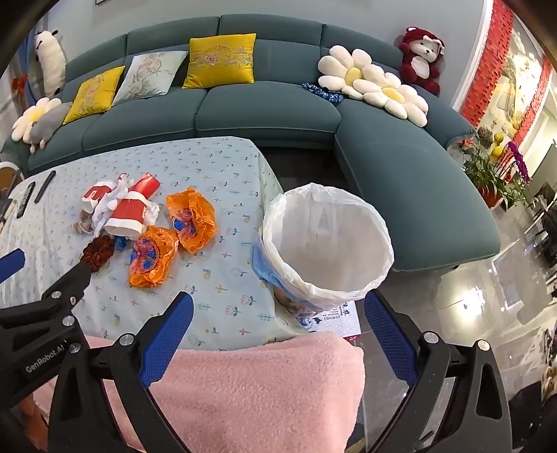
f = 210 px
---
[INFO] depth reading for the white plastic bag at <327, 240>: 21.8 inches
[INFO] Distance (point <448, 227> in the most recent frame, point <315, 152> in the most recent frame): 39.1 inches
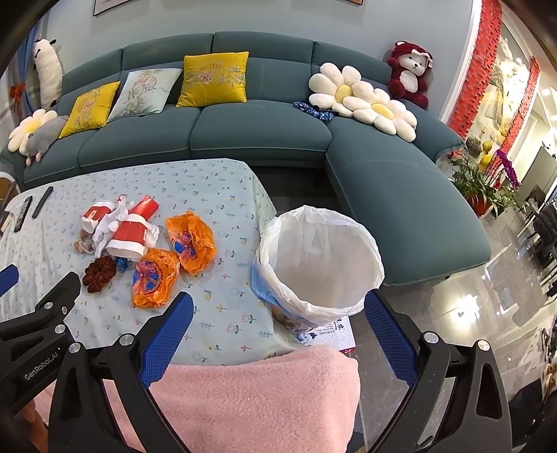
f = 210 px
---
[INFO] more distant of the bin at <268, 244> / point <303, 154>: Point <303, 154>
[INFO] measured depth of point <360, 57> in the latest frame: 45.9 inches
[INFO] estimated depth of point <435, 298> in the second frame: 36.6 inches
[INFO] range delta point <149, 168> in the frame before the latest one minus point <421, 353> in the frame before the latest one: 16.9 inches
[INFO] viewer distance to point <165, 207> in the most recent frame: 18.9 inches
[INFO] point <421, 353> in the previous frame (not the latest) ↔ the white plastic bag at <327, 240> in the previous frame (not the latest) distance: 19.6 inches
